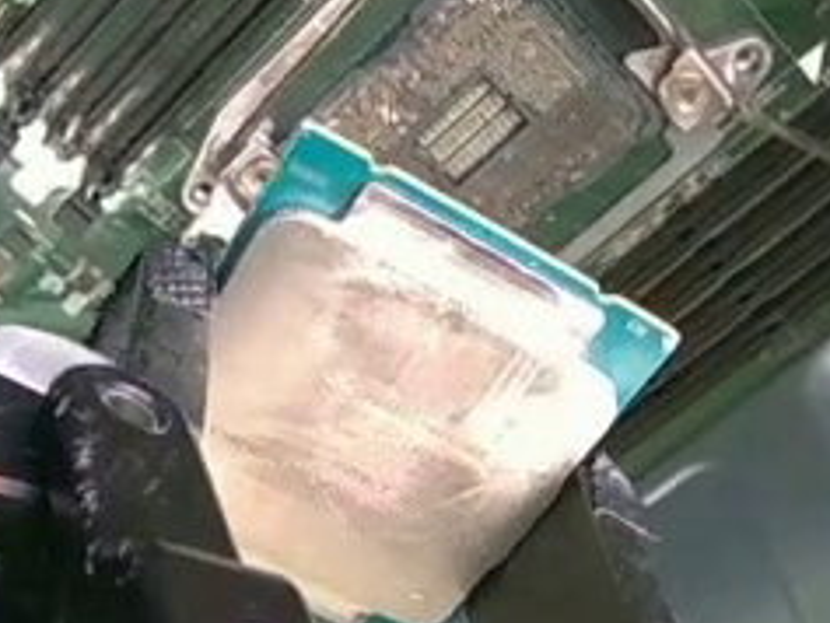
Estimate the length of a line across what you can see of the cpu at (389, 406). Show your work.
True size ≈ 4.1 cm
Endpoints: (215, 305), (551, 501)
Size in the image = √((551 − 215)² + (501 − 305)²) = 389 px
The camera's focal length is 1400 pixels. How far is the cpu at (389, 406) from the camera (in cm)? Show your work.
Depth = focal length × true size / size in the image = 1400 × 4.1 / 389 = 14.8 cm
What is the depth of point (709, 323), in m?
0.296
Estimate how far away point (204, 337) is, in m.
0.131
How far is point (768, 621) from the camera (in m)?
0.269
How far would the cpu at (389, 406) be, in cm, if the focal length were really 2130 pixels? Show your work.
Depth = focal length × true size / size in the image = 2130 × 4.1 / 389 = 22.4 cm
